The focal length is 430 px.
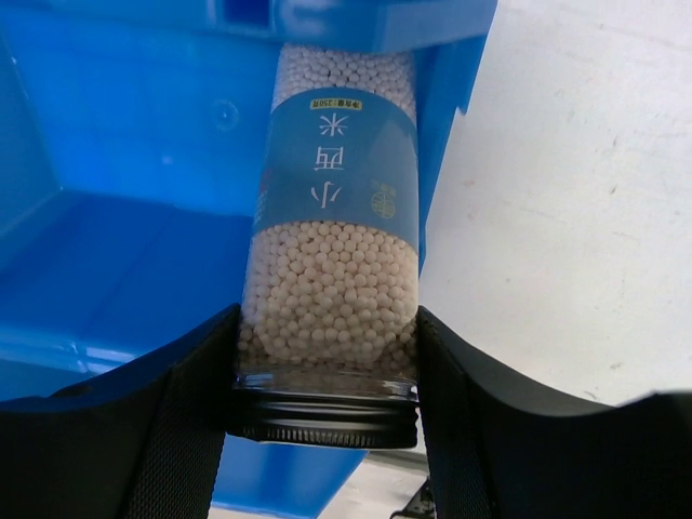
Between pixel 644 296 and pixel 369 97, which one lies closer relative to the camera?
pixel 369 97

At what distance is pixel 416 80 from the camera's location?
0.160 meters

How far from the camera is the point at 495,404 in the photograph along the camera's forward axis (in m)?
0.066

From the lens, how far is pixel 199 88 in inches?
8.49

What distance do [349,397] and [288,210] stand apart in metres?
0.058

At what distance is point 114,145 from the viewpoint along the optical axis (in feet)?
0.793

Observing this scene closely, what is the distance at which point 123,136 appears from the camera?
0.238 meters

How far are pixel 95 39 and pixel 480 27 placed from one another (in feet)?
0.607

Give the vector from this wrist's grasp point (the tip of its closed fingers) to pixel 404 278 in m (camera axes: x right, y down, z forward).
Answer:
(0.024, -0.013, -0.021)

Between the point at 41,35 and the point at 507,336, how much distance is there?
1.093 feet

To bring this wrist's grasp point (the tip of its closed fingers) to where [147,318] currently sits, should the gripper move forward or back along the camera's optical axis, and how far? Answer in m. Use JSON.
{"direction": "forward", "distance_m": 0.047}

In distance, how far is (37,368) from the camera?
0.203 meters

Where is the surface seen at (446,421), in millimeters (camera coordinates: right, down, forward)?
(23, 35, 95)

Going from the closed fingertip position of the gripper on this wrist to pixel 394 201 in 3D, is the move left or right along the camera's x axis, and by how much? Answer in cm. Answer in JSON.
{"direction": "right", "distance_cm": 2.2}

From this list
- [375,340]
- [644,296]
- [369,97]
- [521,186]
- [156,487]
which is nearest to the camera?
[156,487]

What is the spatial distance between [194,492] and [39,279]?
163mm

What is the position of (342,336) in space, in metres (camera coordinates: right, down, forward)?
(-0.001, 0.019, 0.115)

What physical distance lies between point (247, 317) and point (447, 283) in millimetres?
188

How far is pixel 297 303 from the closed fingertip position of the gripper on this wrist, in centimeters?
3.2

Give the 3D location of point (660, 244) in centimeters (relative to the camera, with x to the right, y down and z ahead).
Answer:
(18.6, -1.2, 24.9)

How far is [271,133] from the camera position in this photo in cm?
15.2

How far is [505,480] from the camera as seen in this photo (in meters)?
0.063

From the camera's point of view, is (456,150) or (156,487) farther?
(456,150)

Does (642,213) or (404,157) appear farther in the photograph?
(642,213)

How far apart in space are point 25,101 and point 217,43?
117 mm

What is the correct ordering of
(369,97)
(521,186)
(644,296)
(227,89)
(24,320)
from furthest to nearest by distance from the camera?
(644,296)
(521,186)
(227,89)
(24,320)
(369,97)

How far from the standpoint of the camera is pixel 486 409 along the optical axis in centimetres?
6.9
